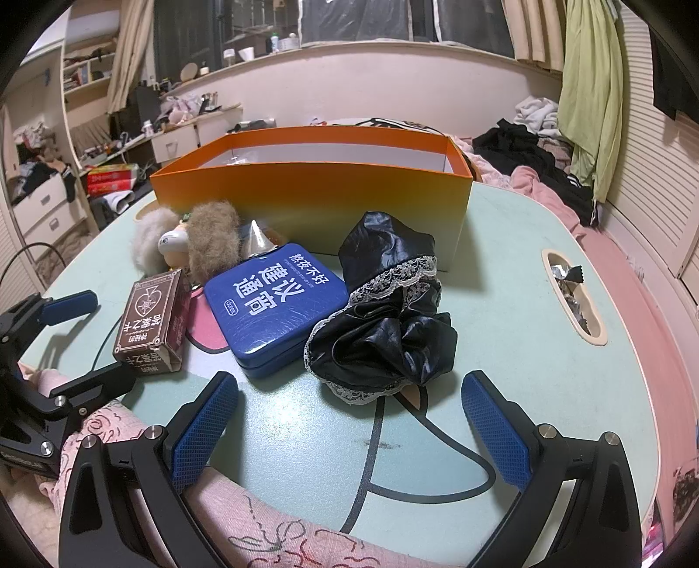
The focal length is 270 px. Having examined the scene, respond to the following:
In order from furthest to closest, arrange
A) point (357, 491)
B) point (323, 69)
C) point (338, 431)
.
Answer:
point (323, 69) > point (338, 431) > point (357, 491)

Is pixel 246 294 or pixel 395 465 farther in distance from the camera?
pixel 246 294

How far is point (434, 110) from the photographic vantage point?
4.008ft

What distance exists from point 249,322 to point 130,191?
183.0cm

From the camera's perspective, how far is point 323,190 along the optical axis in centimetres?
16.7

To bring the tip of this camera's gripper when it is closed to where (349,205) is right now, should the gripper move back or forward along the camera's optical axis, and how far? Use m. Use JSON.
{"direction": "forward", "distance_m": 0.045}

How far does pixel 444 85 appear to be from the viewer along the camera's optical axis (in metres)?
1.096

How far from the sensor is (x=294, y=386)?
13.3 cm

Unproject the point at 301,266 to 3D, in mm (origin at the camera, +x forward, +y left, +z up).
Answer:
(155, 27, 17)

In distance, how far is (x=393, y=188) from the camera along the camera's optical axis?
0.162 metres

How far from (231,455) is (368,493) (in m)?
0.066

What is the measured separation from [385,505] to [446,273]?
6.53 inches

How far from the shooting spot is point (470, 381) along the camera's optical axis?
0.108m

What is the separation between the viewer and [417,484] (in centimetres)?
9.4

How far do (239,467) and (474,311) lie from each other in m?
0.170

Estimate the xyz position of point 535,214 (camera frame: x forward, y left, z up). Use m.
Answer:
(0.300, -0.267, 0.116)

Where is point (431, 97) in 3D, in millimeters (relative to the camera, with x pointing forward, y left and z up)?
(1166, -478, 1129)

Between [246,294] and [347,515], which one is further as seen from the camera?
[246,294]

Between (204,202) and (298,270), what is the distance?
0.342ft

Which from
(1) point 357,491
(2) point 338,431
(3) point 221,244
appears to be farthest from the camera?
(3) point 221,244

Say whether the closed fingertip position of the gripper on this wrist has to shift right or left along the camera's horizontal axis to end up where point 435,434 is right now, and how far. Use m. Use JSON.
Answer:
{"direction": "right", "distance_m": 0.041}

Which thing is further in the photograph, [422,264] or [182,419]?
[422,264]

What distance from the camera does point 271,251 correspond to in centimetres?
16.6

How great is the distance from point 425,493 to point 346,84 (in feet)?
5.469

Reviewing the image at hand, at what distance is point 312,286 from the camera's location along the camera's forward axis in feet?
0.474

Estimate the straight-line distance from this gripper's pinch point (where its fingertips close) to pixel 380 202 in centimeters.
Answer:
10.9

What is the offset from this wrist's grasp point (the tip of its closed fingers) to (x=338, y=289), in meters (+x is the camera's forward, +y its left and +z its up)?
(0.013, 0.006, 0.040)
